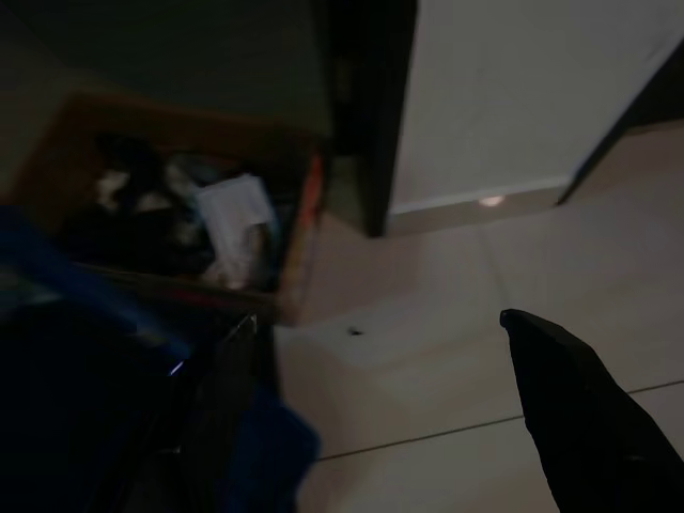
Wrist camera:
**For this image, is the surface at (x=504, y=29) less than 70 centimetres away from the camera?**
yes

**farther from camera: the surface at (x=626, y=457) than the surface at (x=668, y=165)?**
no

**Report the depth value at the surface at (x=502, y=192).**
approx. 75 centimetres

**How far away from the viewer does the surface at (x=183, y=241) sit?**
approx. 69 centimetres

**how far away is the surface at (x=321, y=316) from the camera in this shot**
approx. 74 centimetres

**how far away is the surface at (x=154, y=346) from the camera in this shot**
approx. 30 centimetres

